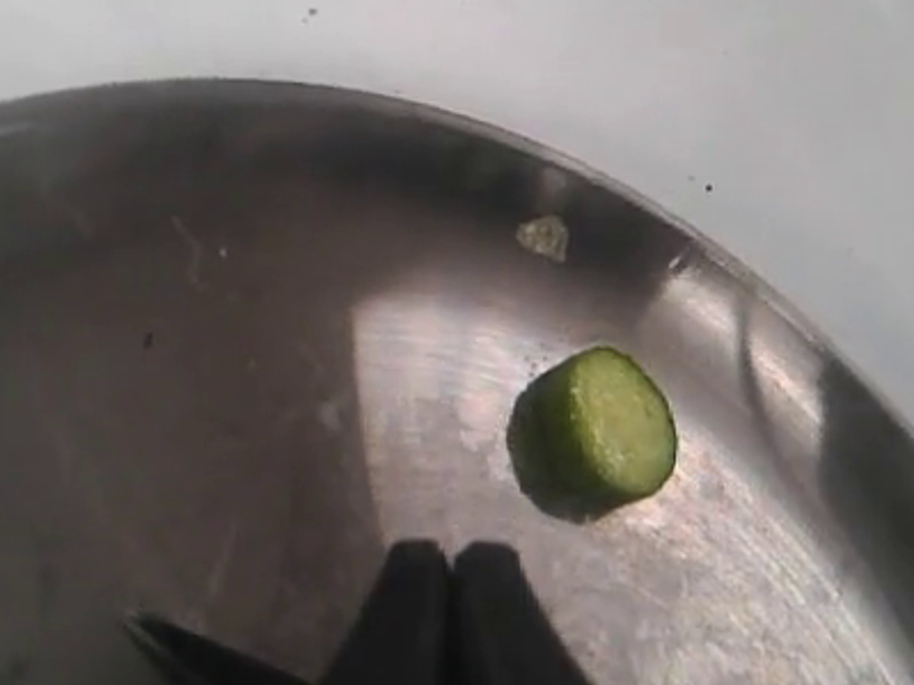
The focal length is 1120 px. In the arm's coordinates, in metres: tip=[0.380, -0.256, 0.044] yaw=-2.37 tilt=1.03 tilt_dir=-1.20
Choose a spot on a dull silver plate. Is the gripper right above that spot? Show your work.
Dull silver plate: at (65, 360)
Where the gripper would land: (351, 671)
Offset right in the image ≈ -0.040 m
Offset up in the image ≈ 0.031 m
Image right, in the arm's axes = (cos(yaw), sin(yaw)) = (cos(-2.37), sin(-2.37)) = (-0.717, -0.697)
Image up, in the arm's axes = (-sin(yaw), cos(yaw)) = (0.697, -0.717)
Move = offset right × image right + offset up × image up = -0.040 × (-0.717, -0.697) + 0.031 × (0.697, -0.717) = (0.050, 0.006) m
New position = tip + move = (0.380, -0.256) + (0.050, 0.006) = (0.430, -0.250) m
Distance to move = √(0.050² + 0.006²) = 0.050 m
Lined up (within 0.02 m)? 0.050 ≥ 0.02, so no
